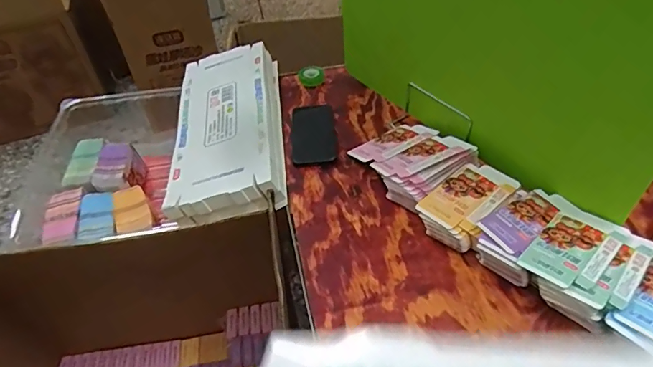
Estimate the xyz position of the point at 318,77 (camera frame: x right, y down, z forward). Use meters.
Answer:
(-0.018, -0.232, 0.953)

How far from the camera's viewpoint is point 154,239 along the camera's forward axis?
69.6 centimetres

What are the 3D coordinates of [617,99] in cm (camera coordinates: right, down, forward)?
(59.7, -17.1, 89.8)

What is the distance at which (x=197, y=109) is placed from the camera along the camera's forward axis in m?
0.865

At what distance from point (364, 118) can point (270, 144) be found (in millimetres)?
209

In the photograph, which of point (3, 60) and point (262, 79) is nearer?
point (262, 79)

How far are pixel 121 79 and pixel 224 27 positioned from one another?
64.8 cm

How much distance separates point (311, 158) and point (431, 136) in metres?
0.213

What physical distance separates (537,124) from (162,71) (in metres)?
1.356

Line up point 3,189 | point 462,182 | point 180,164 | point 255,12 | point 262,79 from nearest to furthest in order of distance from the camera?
point 462,182
point 180,164
point 262,79
point 3,189
point 255,12

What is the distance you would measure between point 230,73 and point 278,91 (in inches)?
4.12

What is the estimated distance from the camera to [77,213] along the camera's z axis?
0.813 metres

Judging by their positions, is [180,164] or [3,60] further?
[3,60]

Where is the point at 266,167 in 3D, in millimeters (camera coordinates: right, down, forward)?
(-95, -26, 697)

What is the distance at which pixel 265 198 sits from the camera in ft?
2.234

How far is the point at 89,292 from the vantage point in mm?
712

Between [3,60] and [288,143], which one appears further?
[3,60]

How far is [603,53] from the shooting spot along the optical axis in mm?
884

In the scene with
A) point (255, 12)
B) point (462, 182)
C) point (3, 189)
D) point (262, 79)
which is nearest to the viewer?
point (462, 182)

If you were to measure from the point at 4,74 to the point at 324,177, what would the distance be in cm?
164.8

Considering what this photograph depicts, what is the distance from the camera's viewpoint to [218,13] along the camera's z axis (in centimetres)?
237.3

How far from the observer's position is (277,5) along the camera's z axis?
2628 mm

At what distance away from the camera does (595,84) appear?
0.904 metres
